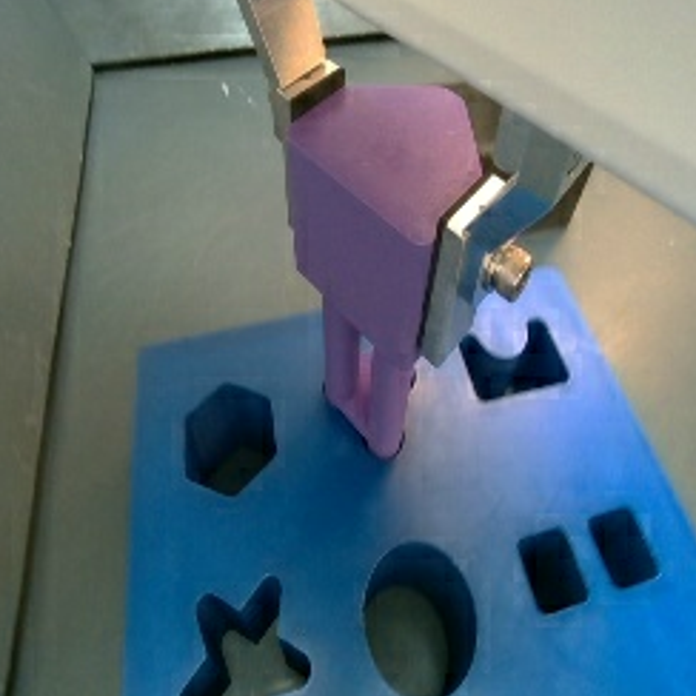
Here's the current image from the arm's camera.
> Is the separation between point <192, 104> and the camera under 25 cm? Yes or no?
No.
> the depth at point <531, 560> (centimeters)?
Roughly 19.5 cm.
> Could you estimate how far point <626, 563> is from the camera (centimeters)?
Roughly 19.2 cm.
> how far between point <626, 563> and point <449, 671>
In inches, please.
Roughly 3.3 in.
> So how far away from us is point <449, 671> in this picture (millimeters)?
Roughly 190 mm.
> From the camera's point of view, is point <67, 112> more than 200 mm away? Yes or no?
Yes.
